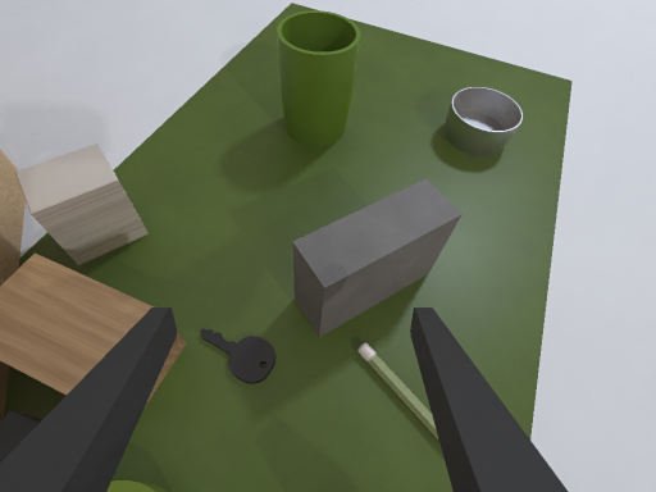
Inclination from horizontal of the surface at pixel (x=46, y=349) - 0°
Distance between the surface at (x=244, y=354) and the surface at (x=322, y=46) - 23.8 centimeters
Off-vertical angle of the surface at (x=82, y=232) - 0°
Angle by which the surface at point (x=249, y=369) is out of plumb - 90°
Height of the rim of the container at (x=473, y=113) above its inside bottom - 2.3 centimeters
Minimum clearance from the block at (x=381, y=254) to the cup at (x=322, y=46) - 10.6 centimeters
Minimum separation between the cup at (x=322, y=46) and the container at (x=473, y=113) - 8.4 centimeters
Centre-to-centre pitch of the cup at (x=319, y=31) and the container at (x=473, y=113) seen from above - 14.1 centimeters
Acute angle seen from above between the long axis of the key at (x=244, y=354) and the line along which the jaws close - 28°
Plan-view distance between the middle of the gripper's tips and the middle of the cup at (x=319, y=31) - 21.8 centimeters
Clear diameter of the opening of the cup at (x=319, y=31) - 5.2 centimeters
